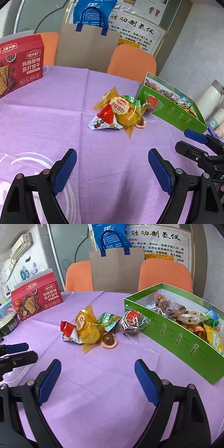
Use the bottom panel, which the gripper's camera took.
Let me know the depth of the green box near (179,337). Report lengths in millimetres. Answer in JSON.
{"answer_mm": 163}

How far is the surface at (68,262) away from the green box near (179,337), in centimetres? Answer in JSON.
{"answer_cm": 140.8}

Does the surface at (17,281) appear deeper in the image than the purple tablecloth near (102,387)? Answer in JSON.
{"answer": true}

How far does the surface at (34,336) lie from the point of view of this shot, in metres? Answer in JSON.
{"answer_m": 0.270}

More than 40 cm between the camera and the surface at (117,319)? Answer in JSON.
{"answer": false}

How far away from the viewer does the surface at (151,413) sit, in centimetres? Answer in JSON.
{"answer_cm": 12.0}

